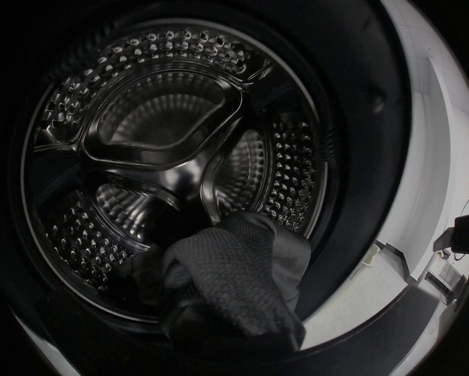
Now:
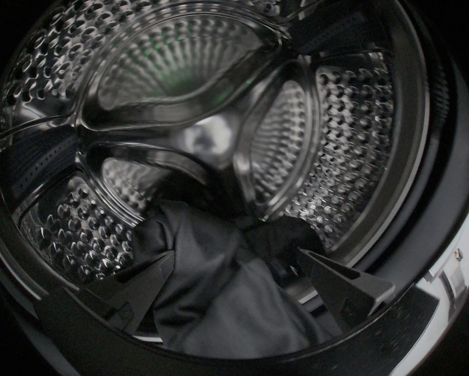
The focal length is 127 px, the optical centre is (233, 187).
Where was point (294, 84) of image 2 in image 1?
[253, 130]
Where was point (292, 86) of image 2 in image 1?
[250, 133]
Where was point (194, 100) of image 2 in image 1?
[171, 149]
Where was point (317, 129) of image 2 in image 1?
[271, 166]
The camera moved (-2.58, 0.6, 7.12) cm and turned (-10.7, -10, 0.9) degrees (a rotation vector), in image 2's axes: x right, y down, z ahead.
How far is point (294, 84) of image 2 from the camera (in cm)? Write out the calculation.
In image 1: (253, 130)
Lens distortion: too large to triangulate
Depth by eye ≈ 19.2 cm
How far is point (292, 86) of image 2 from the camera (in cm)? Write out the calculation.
In image 1: (250, 133)
Lens distortion: too large to triangulate
Depth by eye ≈ 19.7 cm
